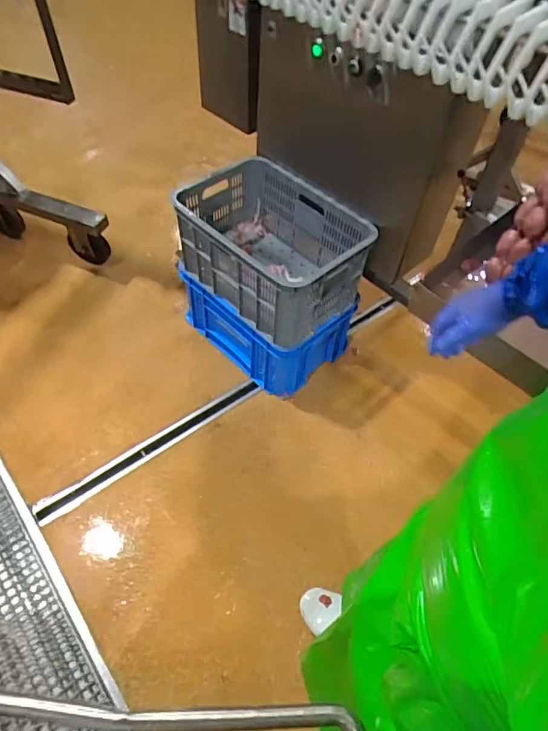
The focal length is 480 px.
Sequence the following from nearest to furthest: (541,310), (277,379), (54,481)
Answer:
(541,310) → (54,481) → (277,379)

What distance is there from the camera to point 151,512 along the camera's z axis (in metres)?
1.322

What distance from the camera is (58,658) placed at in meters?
1.180

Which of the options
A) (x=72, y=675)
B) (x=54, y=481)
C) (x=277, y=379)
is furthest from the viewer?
(x=277, y=379)

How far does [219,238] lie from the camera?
126.6cm

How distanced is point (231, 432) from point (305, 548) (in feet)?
1.290

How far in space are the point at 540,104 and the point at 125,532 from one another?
1.286m

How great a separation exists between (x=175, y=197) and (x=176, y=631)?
1.148 meters

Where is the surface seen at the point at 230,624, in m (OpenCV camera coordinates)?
(-0.107, 0.630, 1.180)

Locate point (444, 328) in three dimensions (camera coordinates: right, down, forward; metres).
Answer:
(0.232, -0.050, 0.661)

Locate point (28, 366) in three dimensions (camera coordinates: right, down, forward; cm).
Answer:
(-80.6, 0.3, 159.4)

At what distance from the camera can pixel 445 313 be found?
0.666 m

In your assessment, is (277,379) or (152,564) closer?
(152,564)

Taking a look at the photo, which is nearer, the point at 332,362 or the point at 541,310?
the point at 541,310

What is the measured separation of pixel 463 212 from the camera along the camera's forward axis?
118.8 cm

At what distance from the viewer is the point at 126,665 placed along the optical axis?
1113 mm

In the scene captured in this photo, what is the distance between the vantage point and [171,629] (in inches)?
45.64

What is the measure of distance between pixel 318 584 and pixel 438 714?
830 mm

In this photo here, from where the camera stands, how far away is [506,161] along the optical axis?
3.637 ft

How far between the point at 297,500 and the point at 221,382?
0.469 meters

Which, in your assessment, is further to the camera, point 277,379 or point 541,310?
point 277,379

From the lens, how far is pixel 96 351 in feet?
5.388

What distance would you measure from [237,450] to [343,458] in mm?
318
